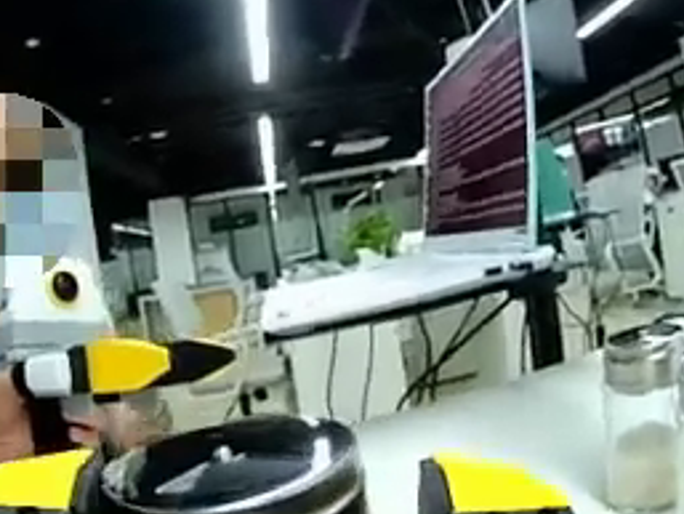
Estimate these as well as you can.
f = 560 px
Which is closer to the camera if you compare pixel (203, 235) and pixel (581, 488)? Pixel (581, 488) sits closer.
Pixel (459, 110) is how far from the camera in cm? Depth: 68.0 centimetres.
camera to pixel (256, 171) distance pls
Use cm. Somewhere near 524.0 centimetres.
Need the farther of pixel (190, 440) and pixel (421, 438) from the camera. The more distant is pixel (421, 438).
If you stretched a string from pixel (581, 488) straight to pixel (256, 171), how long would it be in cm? Looks like 513.1 centimetres.
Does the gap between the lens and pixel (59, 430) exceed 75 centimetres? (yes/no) no
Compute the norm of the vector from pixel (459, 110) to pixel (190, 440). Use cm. Roughly 63.2 centimetres in a straight line.
